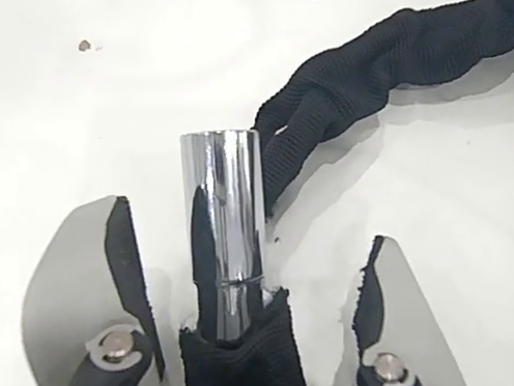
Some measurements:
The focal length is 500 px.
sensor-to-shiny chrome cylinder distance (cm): 11.1
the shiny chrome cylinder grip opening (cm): 1.6
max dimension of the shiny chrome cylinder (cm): 4.7
